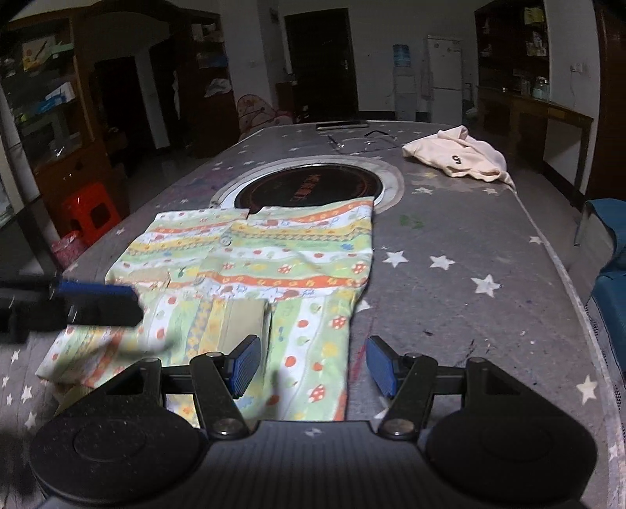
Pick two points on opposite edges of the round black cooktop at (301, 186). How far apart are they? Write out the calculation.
Actual size ≈ 23.8 cm
Edge pixels: (239, 193), (379, 178)
Size in the image = sqrt((379 - 239)^2 + (193 - 178)^2) = 141 px
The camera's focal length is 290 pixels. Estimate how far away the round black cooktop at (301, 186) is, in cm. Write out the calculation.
Distance from the camera = focal length * actual size / size in the image = 290 * 23.8 / 141 = 49.0 cm
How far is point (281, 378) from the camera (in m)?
0.181
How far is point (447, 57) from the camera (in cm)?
297.6
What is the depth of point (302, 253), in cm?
29.7
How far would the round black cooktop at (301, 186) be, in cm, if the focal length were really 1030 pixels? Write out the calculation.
Distance from the camera = focal length * actual size / size in the image = 1030 * 23.8 / 141 = 173.9 cm
